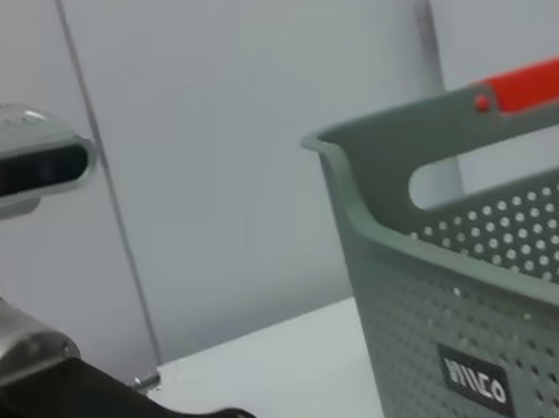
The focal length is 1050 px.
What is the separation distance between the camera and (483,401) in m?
0.437

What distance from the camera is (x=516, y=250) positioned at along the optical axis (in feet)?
2.065

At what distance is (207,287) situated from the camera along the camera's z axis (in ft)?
3.000

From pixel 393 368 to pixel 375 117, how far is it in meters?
0.140

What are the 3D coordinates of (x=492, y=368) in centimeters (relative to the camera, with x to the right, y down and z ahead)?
(8.5, 6.4, 41.7)

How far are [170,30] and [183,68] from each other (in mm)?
32

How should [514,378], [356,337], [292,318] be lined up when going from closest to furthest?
1. [514,378]
2. [356,337]
3. [292,318]

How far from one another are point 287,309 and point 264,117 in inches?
6.89

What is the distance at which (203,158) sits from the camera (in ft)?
2.927

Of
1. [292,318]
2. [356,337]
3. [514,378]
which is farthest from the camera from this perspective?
[292,318]

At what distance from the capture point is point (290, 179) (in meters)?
0.918

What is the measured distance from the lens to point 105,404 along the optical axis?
44.6cm

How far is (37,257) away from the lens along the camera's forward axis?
2.840ft

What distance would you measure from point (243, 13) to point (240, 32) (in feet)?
0.052

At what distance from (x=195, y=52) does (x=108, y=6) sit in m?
0.079

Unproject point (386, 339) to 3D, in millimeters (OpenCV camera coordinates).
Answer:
(54, 66, 531)

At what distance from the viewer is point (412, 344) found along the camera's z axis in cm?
49.3

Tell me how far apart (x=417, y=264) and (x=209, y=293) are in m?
0.487

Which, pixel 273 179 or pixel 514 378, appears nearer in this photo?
pixel 514 378

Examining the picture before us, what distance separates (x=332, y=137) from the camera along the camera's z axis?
1.858 feet

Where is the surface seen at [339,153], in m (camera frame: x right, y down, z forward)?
(0.029, -0.027, 0.510)

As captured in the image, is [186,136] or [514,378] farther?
[186,136]
